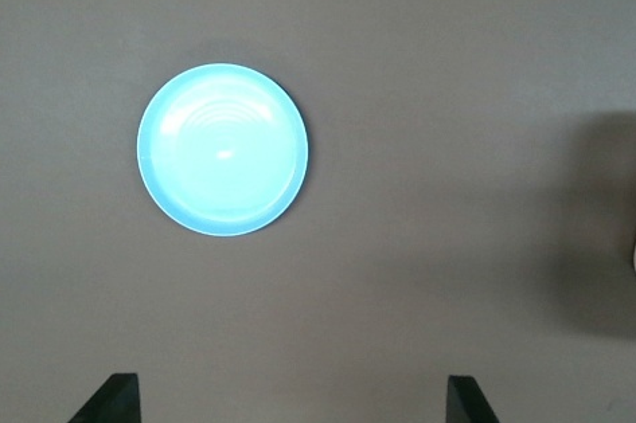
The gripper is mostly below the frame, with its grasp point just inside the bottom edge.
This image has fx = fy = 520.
<question>In image terms, is the light blue plate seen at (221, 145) left of the end effector? Return JSON.</question>
<answer>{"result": true}</answer>
<question>For the hand to aim right at the light blue plate, up or down according to its camera? Return JSON.</question>
<answer>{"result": "up"}</answer>
<question>Would moving the gripper 7 in in its pointing direction leave it still before the light blue plate? Return JSON.</question>
<answer>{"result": true}</answer>
